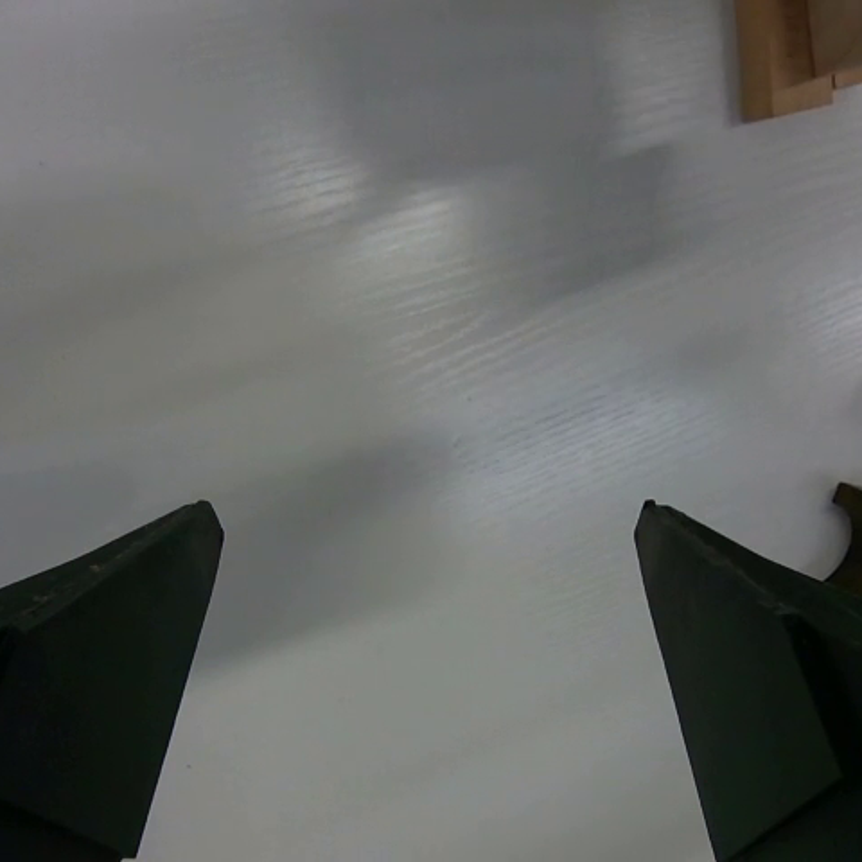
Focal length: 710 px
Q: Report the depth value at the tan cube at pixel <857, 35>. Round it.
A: The image puts the tan cube at pixel <857, 35> at a depth of 20 cm.
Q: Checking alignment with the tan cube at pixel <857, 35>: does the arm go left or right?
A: To line up with the tan cube at pixel <857, 35>, the gripper must shift right.
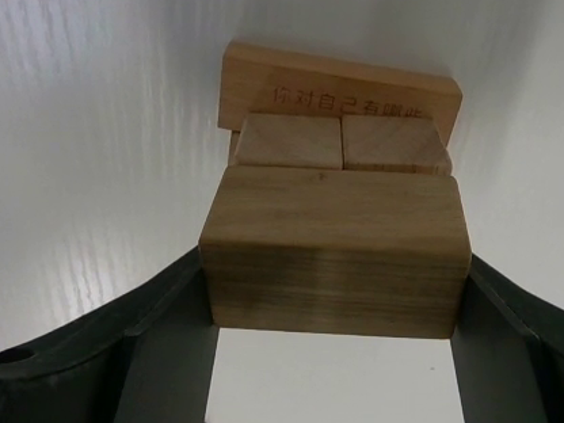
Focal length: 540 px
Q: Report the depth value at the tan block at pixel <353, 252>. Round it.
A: The image puts the tan block at pixel <353, 252> at a depth of 12 cm.
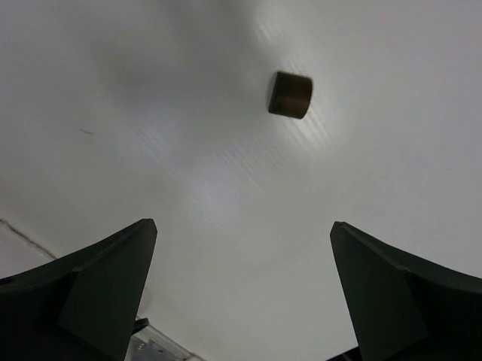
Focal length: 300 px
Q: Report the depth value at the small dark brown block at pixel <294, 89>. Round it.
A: The image puts the small dark brown block at pixel <294, 89> at a depth of 23 cm.
